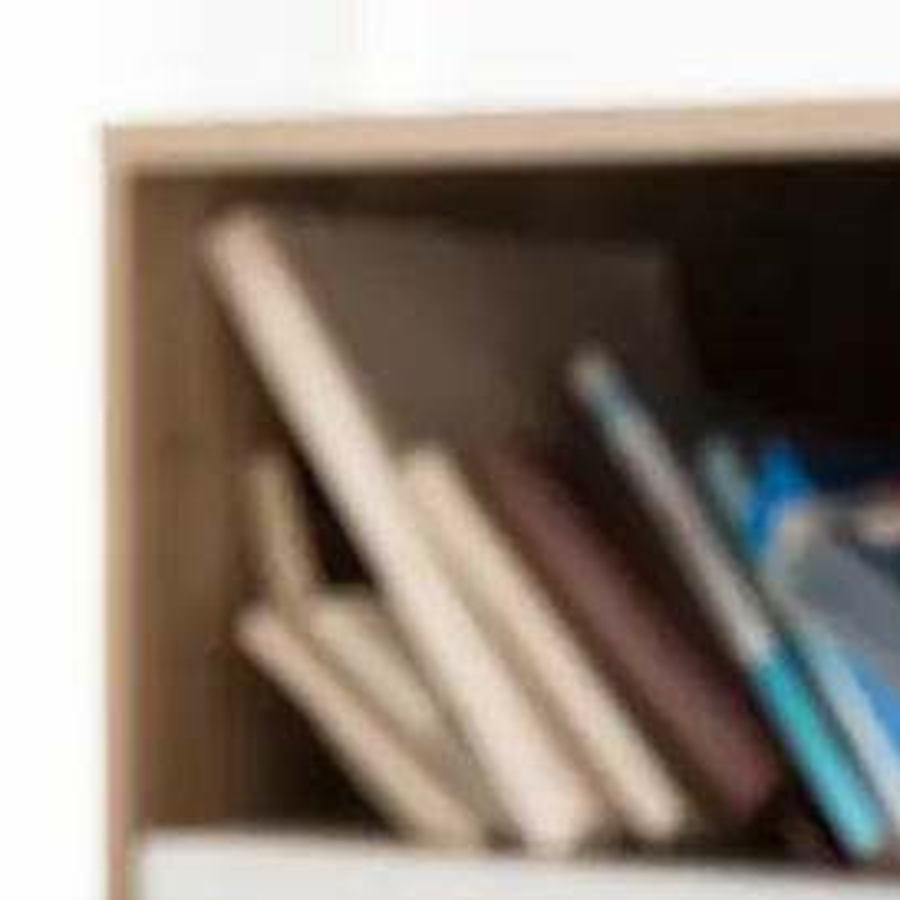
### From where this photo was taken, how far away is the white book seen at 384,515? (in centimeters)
228.4 centimeters

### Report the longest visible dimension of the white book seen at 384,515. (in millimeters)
233 millimeters

